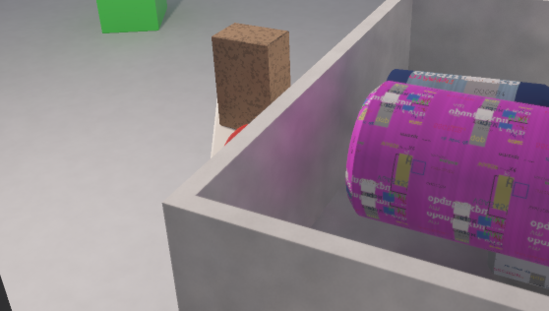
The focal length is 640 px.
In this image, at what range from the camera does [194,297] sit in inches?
13.59

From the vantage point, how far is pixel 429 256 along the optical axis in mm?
453

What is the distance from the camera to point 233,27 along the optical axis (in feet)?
1.980

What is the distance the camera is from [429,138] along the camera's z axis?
0.351 m

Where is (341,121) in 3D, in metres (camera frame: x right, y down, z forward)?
(0.053, -0.027, 0.499)

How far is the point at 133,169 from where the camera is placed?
2.089m

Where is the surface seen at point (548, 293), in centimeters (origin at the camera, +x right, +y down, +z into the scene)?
(17.7, 8.9, 41.8)

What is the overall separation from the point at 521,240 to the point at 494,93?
0.397 feet

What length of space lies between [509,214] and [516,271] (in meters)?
0.089

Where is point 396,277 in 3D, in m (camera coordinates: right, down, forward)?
(0.051, 0.051, 0.271)

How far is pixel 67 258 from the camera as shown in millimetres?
1723

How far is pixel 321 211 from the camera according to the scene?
0.500m

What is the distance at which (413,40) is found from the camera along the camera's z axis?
630 millimetres

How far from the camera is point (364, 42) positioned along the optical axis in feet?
1.670
